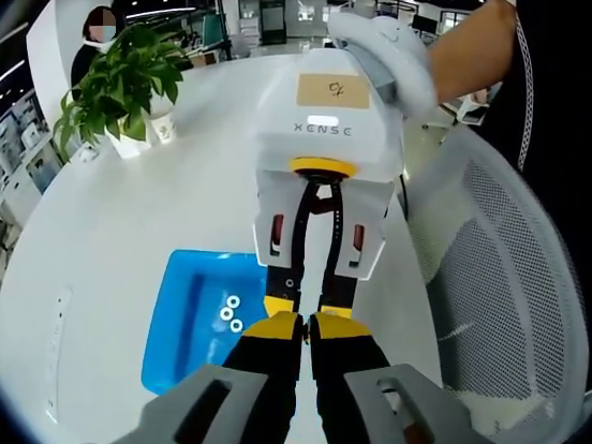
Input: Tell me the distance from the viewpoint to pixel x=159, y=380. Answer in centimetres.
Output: It's roughly 16.1 centimetres from the lens.
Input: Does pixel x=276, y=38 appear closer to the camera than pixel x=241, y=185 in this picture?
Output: No
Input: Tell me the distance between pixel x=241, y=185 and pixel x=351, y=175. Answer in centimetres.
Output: Approximately 32.3 centimetres.
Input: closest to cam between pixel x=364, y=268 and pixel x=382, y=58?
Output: That would be pixel x=382, y=58.
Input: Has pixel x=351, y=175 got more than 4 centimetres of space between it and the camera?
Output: Yes
